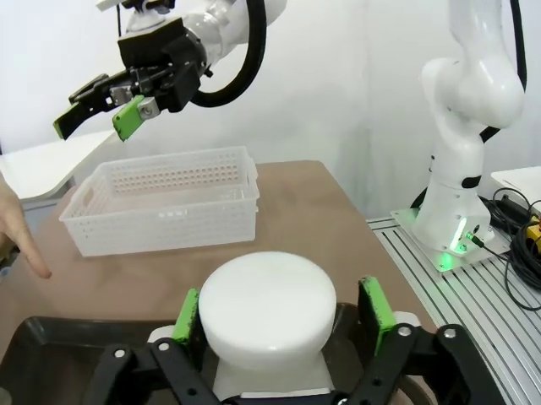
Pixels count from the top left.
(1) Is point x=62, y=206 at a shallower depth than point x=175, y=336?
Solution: no
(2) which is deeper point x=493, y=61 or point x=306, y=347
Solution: point x=493, y=61
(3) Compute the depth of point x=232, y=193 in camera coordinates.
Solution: 54.3 centimetres
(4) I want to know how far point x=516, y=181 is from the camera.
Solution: 73.9 centimetres
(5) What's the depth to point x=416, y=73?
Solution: 114.0 centimetres
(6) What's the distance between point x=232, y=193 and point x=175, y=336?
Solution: 44.4 centimetres
